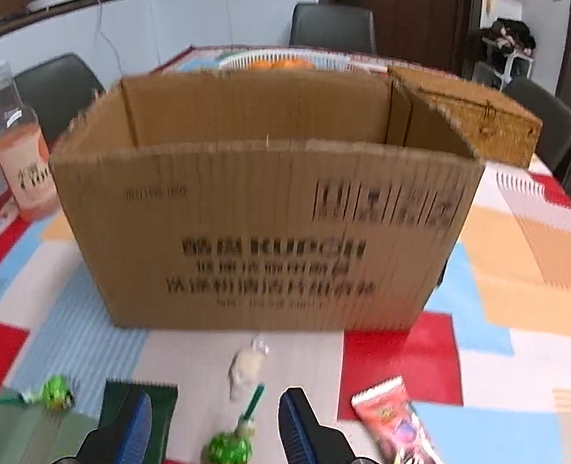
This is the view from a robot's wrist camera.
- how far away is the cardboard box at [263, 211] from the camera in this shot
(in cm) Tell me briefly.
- Roughly 18.8 centimetres.
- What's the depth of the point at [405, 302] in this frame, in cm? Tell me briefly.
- Roughly 24.4 centimetres.
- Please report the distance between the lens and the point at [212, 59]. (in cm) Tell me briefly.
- Looks like 95.2 centimetres.
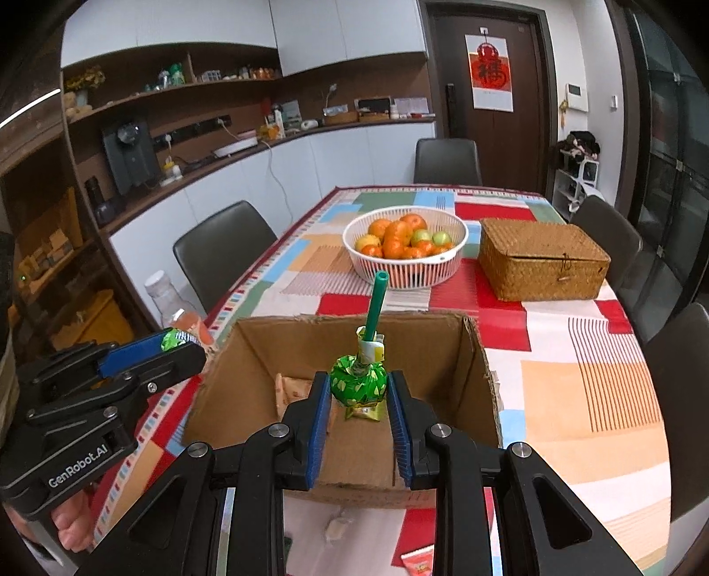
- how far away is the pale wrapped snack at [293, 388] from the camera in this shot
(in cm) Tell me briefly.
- Roughly 30.5 centimetres.
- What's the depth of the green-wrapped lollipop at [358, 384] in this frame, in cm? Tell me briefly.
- Roughly 10.9 centimetres.
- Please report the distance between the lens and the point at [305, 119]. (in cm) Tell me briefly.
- Looks like 186.3 centimetres.
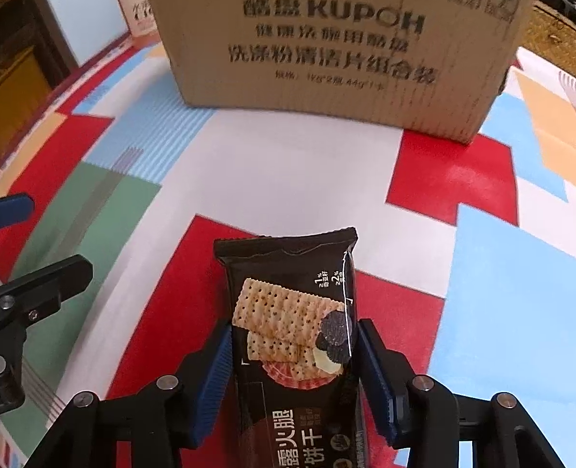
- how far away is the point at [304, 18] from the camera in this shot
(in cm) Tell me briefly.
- Roughly 13.9 centimetres.
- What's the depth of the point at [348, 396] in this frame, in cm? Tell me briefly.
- Roughly 9.9 centimetres.
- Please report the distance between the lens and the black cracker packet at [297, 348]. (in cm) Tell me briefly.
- Looks like 10.7 centimetres.
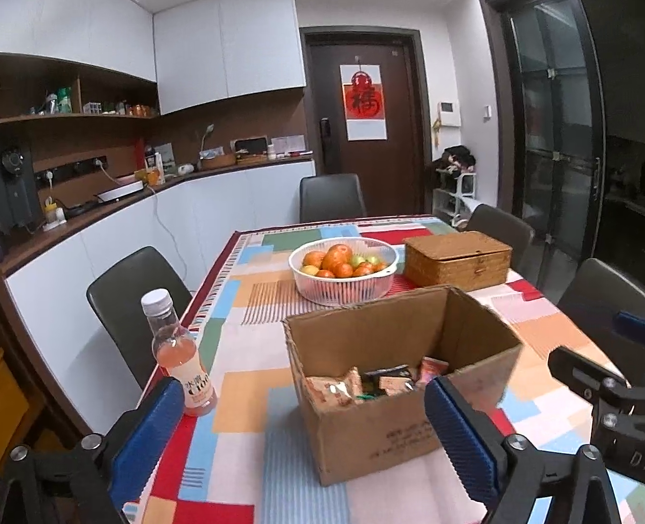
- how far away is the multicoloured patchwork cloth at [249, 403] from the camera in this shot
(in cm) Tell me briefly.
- Roughly 40.6 centimetres.
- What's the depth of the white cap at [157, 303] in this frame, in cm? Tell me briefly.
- Roughly 32.2 centimetres.
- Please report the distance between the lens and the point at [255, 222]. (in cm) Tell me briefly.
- Looks like 207.5 centimetres.
